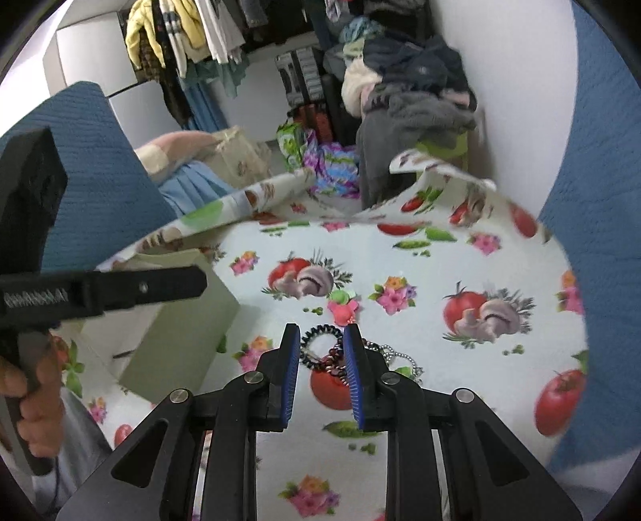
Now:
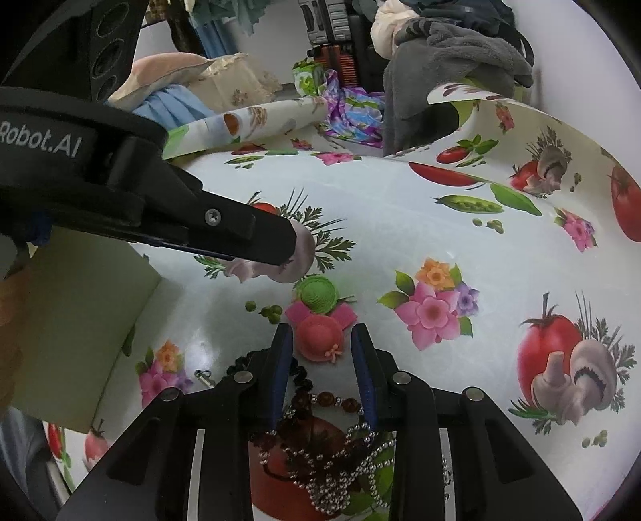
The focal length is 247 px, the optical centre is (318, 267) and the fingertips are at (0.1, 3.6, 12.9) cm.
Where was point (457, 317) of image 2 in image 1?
[406, 299]
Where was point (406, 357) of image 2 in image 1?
[384, 319]
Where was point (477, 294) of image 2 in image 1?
[416, 288]
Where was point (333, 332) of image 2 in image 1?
[349, 312]
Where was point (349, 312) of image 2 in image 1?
[355, 303]
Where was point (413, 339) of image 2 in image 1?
[386, 312]
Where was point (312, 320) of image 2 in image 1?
[339, 308]
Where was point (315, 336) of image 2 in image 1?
[342, 315]
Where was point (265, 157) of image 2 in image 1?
[288, 228]
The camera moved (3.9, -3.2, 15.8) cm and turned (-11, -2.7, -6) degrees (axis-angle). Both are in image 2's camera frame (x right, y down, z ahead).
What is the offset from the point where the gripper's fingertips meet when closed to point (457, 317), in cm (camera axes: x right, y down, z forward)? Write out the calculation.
Match in image 1: (406, 299)
Lens distortion: large, but it mostly cancels out here
Without the rotation = (406, 299) rotated by (11, 2.7, 6) degrees = (417, 261)
Parallax in y = 261 - 317 = -56 px
Pixels from centre = 261 - 267 = -6 px
Depth = (focal length * move down - pixels from centre * move ahead) / parallax = (247 * (-3.2) - (-6) * 15.8) / (-56) = (-790.4 - (-94.8)) / (-56) = -695.6 / (-56) = 12.4 cm
Right of the camera ~ 8.0 cm
Down from the camera ~ 2.9 cm
Offset = (right, down, depth) - fingertips = (8.0, 2.9, 12.4) - (0.1, 3.6, 12.9) = (7.9, -0.7, -0.5) cm
Between the fingers? no
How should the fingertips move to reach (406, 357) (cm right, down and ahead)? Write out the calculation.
Match in image 1: (384, 319)
Lens distortion: small
Without the rotation = (384, 319) rotated by (11, 2.7, 6) degrees = (392, 278)
Parallax in y = 278 - 357 = -79 px
Pixels from centre = 278 - 267 = 11 px
Depth = (focal length * move down - pixels from centre * move ahead) / parallax = (247 * (-3.2) - 11 * 15.8) / (-79) = (-790.4 - 173.8) / (-79) = -964.2 / (-79) = 12.2 cm
Right of the camera ~ 4.8 cm
Down from the camera ~ 4.9 cm
Offset = (right, down, depth) - fingertips = (4.8, 4.9, 12.2) - (0.1, 3.6, 12.9) = (4.7, 1.3, -0.7) cm
Between the fingers? maybe
